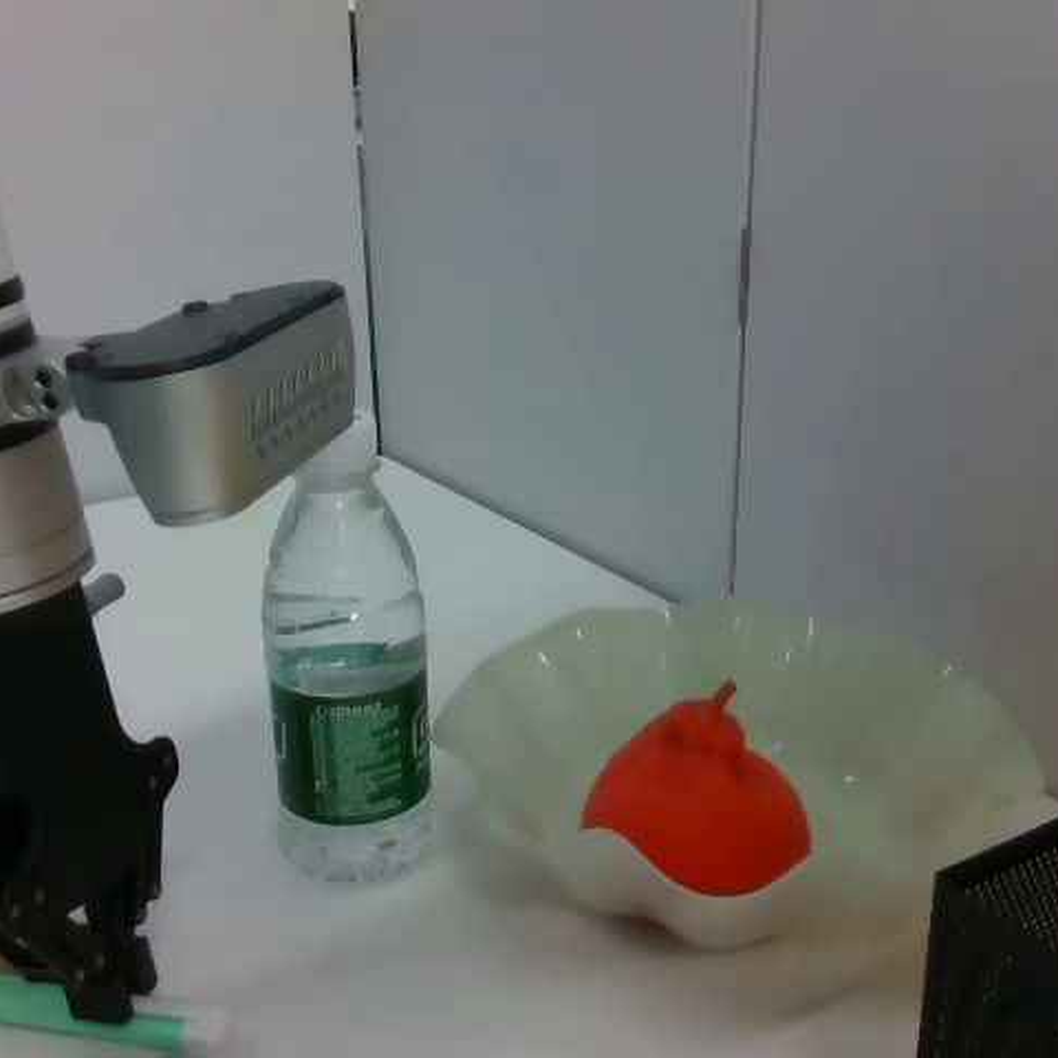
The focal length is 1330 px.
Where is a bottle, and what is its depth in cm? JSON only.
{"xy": [344, 686], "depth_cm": 47.7}
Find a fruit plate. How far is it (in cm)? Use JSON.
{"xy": [931, 704], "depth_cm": 54.0}
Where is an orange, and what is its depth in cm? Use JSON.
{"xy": [697, 803], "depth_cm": 46.2}
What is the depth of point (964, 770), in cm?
50.9
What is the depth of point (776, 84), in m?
0.606
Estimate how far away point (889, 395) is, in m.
0.589
